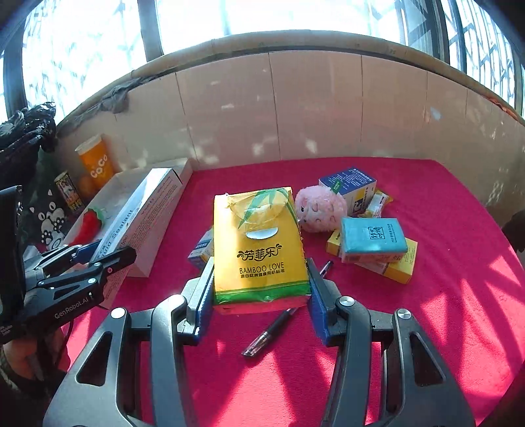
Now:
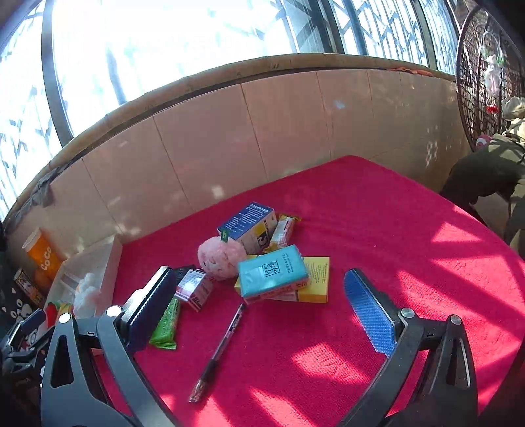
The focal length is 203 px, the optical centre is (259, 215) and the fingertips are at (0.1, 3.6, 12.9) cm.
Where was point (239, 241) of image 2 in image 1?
[343, 197]
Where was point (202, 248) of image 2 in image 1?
[304, 192]
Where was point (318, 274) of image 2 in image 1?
[408, 254]
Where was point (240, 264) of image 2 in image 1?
[344, 220]
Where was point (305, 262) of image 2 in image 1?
[404, 238]
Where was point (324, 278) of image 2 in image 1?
[411, 259]
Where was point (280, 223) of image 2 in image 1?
[376, 196]
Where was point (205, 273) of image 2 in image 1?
[299, 220]
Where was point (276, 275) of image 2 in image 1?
[381, 241]
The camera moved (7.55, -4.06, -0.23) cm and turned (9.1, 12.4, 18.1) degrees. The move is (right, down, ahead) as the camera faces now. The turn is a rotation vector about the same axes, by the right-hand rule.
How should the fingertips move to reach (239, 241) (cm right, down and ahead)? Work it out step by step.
In image 1: (343, 197)
Lens distortion: too large to triangulate
Depth by eye ≈ 27.6 cm
Right of the camera = (x − centre x) × depth ÷ focal length = (239 − 259) × 27.6 ÷ 203 = -2.7 cm
Down from the camera = (y − centre y) × depth ÷ focal length = (241 − 215) × 27.6 ÷ 203 = 3.5 cm
From the fingertips = (right, down, depth) − fingertips = (-2.7, 3.5, 27.6) − (0.1, 3.6, 12.9) = (-2.8, -0.1, 14.7) cm
Is that point where the fingertips would close? no
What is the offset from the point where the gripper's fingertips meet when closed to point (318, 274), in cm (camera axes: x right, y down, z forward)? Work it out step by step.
In image 1: (408, 254)
Lens distortion: too large to triangulate
Depth by eye ≈ 22.5 cm
Right of the camera ≈ 7.0 cm
Down from the camera ≈ 7.0 cm
From the fingertips = (right, down, depth) − fingertips = (7.0, 7.0, 22.5) − (0.1, 3.6, 12.9) = (6.9, 3.4, 9.6) cm
Is that point where the fingertips would close? no
